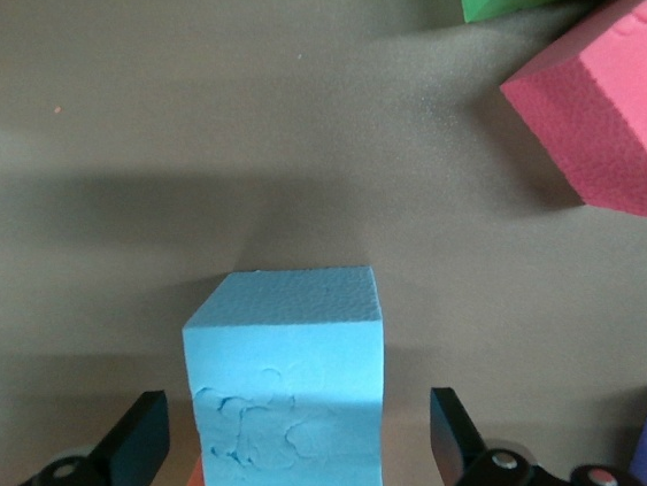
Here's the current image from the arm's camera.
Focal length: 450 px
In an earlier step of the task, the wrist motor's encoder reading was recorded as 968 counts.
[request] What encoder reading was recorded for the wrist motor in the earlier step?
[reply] The recorded encoder reading was 968 counts.
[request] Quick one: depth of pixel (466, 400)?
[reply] 196 millimetres
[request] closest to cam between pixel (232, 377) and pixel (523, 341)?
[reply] pixel (232, 377)
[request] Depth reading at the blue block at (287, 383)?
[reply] 131 millimetres
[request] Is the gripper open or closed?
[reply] The gripper is open.
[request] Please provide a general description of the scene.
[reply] Several coloured foam-like blocks rest on a plain grey surface, with a light blue one near the bottom centre and a pink one at the upper right. Parts of green, dark blue and orange-red objects are also visible at the edges of the view or behind the light blue block. Two black gripper fingers are visible at the bottom of the image.
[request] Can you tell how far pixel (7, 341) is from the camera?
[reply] 202 millimetres
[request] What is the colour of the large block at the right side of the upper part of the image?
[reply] Pink
